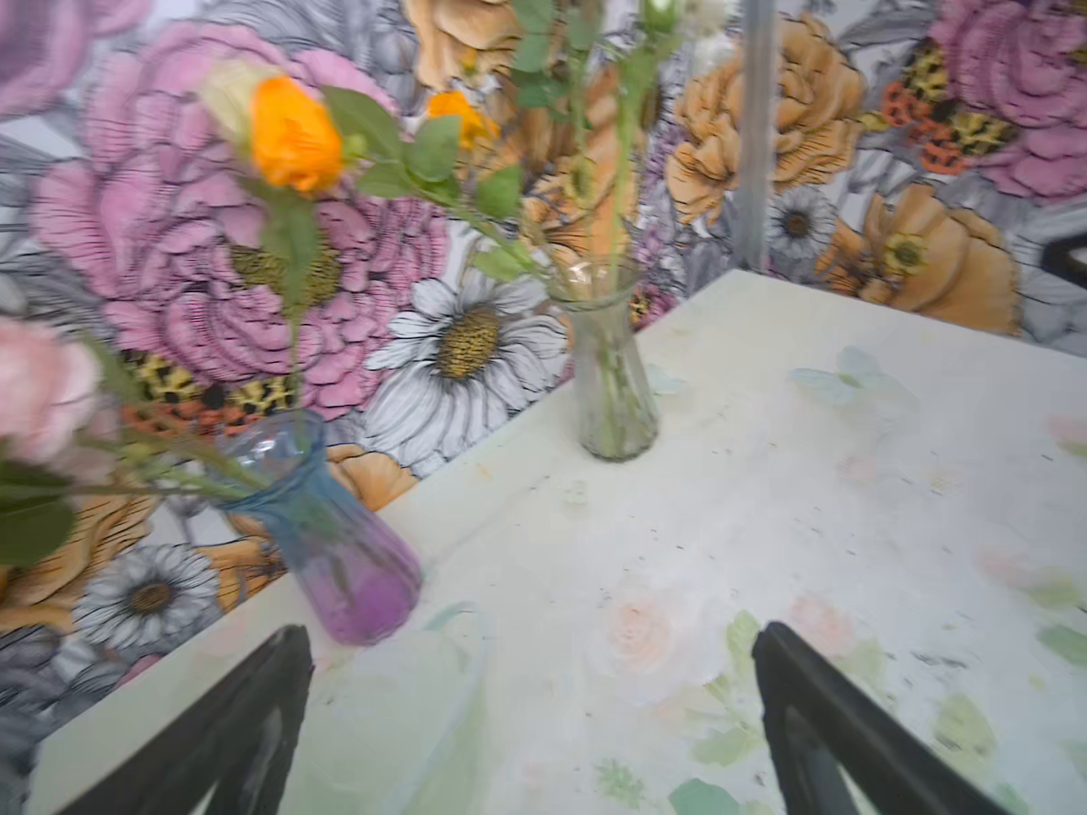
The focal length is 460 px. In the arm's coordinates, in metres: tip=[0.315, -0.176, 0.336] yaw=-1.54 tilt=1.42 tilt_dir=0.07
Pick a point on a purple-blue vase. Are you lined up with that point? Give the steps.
Purple-blue vase: at (351, 564)
Where the gripper would land if it went straight down: below the picture
Error right in the picture ≈ -0.229 m
Error up in the picture ≈ 0.218 m
Picture right, in the arm's axes = (cos(yaw), sin(yaw)) = (cos(-1.54), sin(-1.54)) = (0.031, -1.000)
Picture up, in the arm's axes = (-sin(yaw), cos(yaw)) = (1.000, 0.031)
Move = error right × picture right + error up × picture up = -0.229 × (0.031, -1.000) + 0.218 × (1.000, 0.031) = (0.211, 0.236) m
New position = tip + move = (0.315, -0.176) + (0.211, 0.236) = (0.526, 0.060) m
Distance to move = √(0.211² + 0.236²) = 0.317 m
Lined up (within 0.02 m)? 0.317 ≥ 0.02, so no
